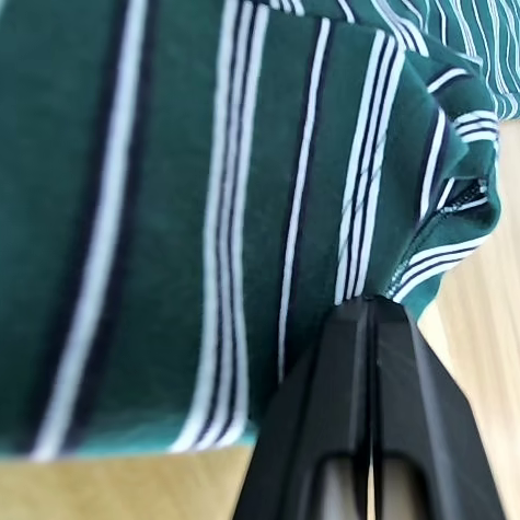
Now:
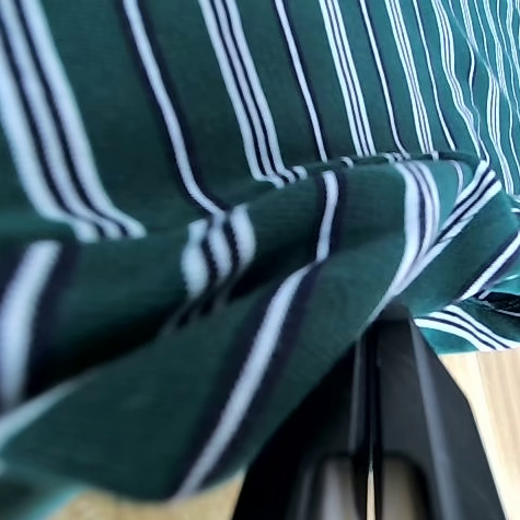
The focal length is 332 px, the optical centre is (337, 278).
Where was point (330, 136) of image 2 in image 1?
out of view
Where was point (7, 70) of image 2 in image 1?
out of view
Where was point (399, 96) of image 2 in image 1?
out of view
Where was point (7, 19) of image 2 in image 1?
out of view
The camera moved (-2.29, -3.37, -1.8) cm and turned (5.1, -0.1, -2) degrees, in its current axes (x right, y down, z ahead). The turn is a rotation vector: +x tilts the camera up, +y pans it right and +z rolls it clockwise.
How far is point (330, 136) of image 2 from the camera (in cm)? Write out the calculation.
Match in image 1: out of view, so can't triangulate
Depth ≈ 12.1 cm
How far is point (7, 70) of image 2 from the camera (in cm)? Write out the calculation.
Match in image 1: out of view, so can't triangulate
Depth ≈ 6.9 cm
